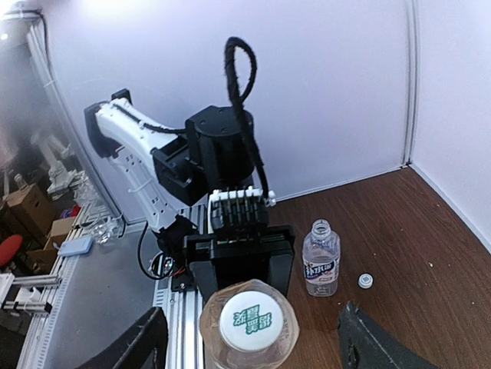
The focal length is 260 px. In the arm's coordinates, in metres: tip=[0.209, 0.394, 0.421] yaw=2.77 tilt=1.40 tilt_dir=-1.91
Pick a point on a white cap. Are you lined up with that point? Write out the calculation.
White cap: at (251, 317)
Going straight down, the gripper lands at: (264, 346)
Gap right in the picture ≈ -0.005 m
Gap up in the picture ≈ 0.012 m
Picture right, in the arm's axes = (cos(yaw), sin(yaw)) = (cos(2.77), sin(2.77)) = (-0.932, 0.363)
Picture up, in the arm's axes = (-sin(yaw), cos(yaw)) = (-0.363, -0.932)
Move = gap right × picture right + gap up × picture up = -0.005 × (-0.932, 0.363) + 0.012 × (-0.363, -0.932) = (0.000, -0.013) m
New position = tip + move = (0.209, 0.394) + (0.000, -0.013) = (0.209, 0.381) m
Length of the move = √(0.000² + (-0.013)²) = 0.013 m
Lined up (within 0.02 m)? 0.013 < 0.02, so yes
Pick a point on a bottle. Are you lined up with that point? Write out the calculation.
Bottle: at (321, 253)
Going straight down, the gripper lands at: (264, 346)
Gap right in the picture ≈ 0.071 m
Gap up in the picture ≈ 0.231 m
Picture right, in the arm's axes = (cos(yaw), sin(yaw)) = (cos(2.77), sin(2.77)) = (-0.932, 0.363)
Picture up, in the arm's axes = (-sin(yaw), cos(yaw)) = (-0.363, -0.932)
Move = gap right × picture right + gap up × picture up = 0.071 × (-0.932, 0.363) + 0.231 × (-0.363, -0.932) = (-0.150, -0.190) m
New position = tip + move = (0.209, 0.394) + (-0.150, -0.190) = (0.059, 0.204) m
Length of the move = √((-0.150)² + (-0.190)²) = 0.242 m
Lined up (within 0.02 m)? 0.242 ≥ 0.02, so no
